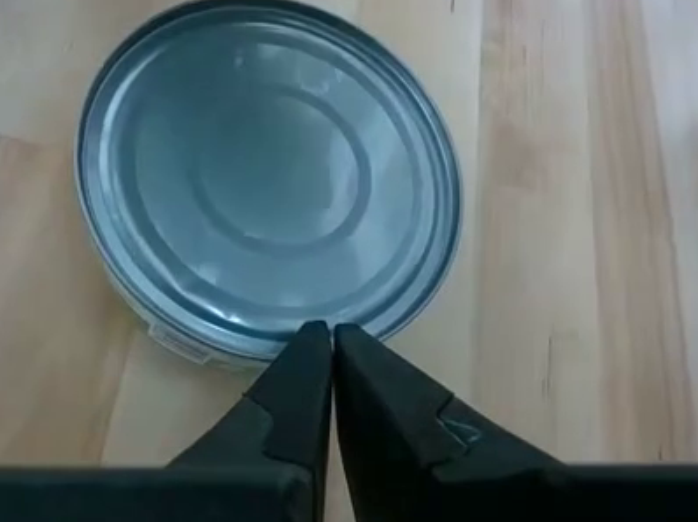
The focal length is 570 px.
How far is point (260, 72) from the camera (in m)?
0.122
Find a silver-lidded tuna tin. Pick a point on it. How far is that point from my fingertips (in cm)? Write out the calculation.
Where the fingertips would meet: pixel (331, 347), depth ≈ 11.0 cm
Silver-lidded tuna tin: pixel (270, 191), depth ≈ 11.6 cm
Ahead = object depth − fingertip depth = 11.6 − 11.0 = 0.6 cm
Right of the fingertips ≈ -1.2 cm
Down from the fingertips ≈ -3.1 cm
Distance = √(ahead² + right² + down²) = √(0.6² + (-1.2)² + (-3.1)²) = 3.4 cm
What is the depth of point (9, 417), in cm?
12.0
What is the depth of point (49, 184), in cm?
13.6
